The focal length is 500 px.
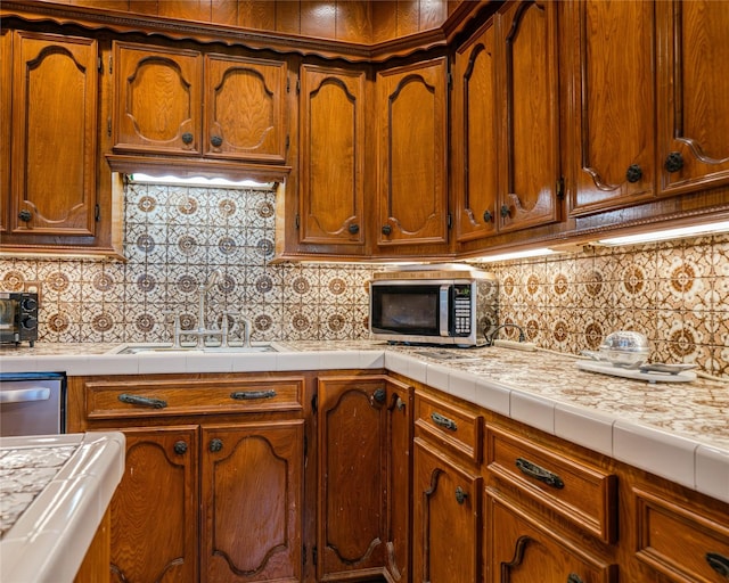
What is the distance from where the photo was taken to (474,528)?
52.5 inches

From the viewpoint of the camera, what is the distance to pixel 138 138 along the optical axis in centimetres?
205

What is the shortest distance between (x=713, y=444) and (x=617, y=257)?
101 cm

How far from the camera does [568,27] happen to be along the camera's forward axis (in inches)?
57.3

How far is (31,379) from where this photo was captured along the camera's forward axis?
5.66ft

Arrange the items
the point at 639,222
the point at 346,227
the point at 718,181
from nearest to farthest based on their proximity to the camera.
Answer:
the point at 718,181
the point at 639,222
the point at 346,227

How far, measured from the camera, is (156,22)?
2059mm

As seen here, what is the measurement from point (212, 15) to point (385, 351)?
1.59 m

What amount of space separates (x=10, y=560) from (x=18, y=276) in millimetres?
2296

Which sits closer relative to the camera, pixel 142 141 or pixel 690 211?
pixel 690 211

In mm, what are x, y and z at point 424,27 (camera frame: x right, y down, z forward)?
(259, -1142, 2184)

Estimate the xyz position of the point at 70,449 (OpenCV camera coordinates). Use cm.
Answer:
(-34, 18, 57)

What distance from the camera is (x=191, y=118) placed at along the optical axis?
211cm

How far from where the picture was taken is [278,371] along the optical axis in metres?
1.92

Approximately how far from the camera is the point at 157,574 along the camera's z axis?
1.78 m

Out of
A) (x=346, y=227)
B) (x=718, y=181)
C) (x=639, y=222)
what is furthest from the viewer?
(x=346, y=227)

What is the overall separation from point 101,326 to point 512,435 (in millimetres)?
1909

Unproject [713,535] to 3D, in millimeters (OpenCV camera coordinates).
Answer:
(493, 345, 713)

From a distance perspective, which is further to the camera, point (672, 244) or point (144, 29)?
point (144, 29)

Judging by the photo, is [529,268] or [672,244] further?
[529,268]

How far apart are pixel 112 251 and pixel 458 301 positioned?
141 cm

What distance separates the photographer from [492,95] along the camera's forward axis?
6.07 feet

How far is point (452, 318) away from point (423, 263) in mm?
347
